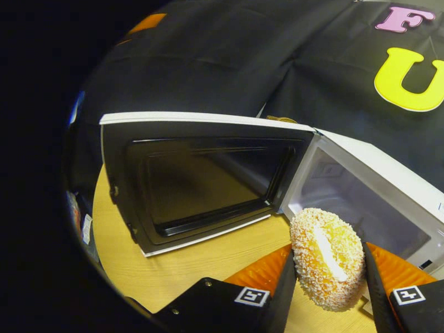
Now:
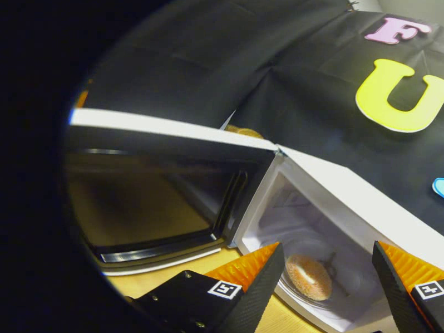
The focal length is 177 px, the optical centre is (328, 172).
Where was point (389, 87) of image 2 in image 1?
[403, 73]
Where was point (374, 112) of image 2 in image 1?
[391, 95]
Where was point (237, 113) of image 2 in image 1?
[268, 104]
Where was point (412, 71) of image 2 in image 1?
[421, 57]
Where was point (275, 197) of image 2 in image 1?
[313, 170]
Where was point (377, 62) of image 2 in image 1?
[390, 51]
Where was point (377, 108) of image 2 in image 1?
[394, 92]
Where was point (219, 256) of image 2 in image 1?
[269, 221]
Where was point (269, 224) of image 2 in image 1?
[309, 192]
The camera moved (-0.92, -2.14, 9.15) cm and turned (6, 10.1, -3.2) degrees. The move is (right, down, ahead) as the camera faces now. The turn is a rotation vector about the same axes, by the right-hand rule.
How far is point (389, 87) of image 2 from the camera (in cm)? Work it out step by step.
In image 1: (403, 73)
Lens distortion: too large to triangulate
Estimated depth ~ 54.5 cm
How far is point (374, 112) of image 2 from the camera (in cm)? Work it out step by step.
In image 1: (391, 95)
Lens distortion: too large to triangulate
Estimated depth ~ 55.0 cm
